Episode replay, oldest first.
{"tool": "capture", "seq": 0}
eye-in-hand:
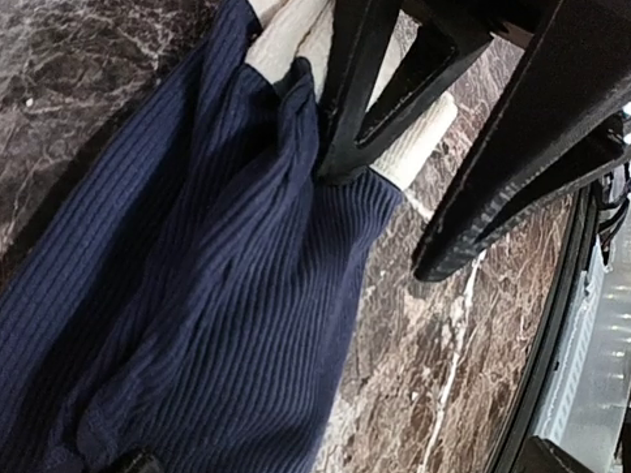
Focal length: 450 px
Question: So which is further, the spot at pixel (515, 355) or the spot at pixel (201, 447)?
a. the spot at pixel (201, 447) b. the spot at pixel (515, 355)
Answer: b

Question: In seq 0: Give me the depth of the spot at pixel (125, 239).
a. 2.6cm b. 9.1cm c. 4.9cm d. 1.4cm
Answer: b

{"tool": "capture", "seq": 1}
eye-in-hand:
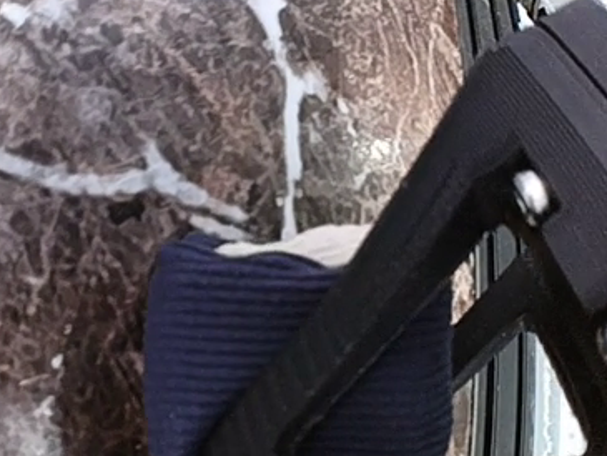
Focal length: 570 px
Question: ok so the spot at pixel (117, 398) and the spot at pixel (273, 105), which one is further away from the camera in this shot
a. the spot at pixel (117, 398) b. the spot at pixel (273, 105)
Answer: b

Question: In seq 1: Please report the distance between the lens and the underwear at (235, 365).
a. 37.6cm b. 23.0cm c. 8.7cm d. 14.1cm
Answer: c

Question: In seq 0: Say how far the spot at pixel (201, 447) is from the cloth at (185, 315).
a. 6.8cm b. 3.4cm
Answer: b

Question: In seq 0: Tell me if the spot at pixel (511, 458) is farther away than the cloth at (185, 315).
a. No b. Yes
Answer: b

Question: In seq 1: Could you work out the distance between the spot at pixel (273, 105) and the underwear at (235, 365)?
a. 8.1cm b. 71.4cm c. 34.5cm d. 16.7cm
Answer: a

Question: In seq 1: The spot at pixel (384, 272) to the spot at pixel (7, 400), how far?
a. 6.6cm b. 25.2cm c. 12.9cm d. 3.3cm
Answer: a

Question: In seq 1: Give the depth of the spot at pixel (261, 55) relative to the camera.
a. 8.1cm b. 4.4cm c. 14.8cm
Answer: c

